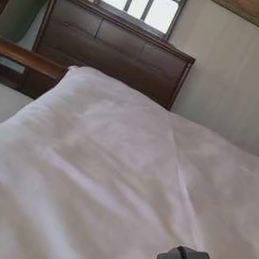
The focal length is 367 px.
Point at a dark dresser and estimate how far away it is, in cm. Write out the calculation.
Position in the image: (113, 40)
Opposite edges: (45, 21), (183, 80)
Size in the image = sqrt((183 - 45)^2 + (80 - 21)^2) = 150 px
Physical size: about 109.9 cm
Distance from the camera = focal length * physical size / size in the image = 367 * 109.9 / 150 = 268.9 cm
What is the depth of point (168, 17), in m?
3.082
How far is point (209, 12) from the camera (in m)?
3.116
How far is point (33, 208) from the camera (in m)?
0.342
